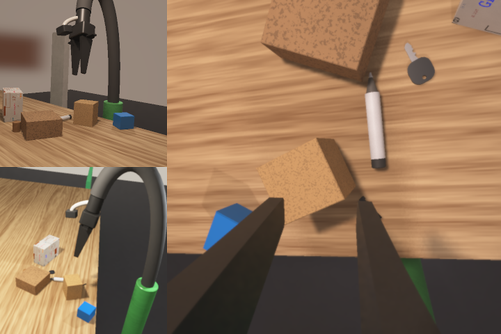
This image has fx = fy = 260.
If I'm looking through this camera, how far away is the spot at pixel 183,94? -> approximately 32.2 cm
please estimate depth for the spot at pixel 184,116 -> approximately 32.4 cm
what is distance between the box seen at 307,178 and the key seen at 419,67 -> approximately 15.7 cm
In this picture, how far from the camera is the box seen at 307,178? -> approximately 22.1 cm
Please tell me the depth of the key seen at 419,67 as seen from the camera. -> approximately 25.6 cm
What is the depth value of the marker seen at 375,124? -> approximately 25.9 cm
Report the depth value at the spot at pixel 355,183. -> approximately 28.4 cm
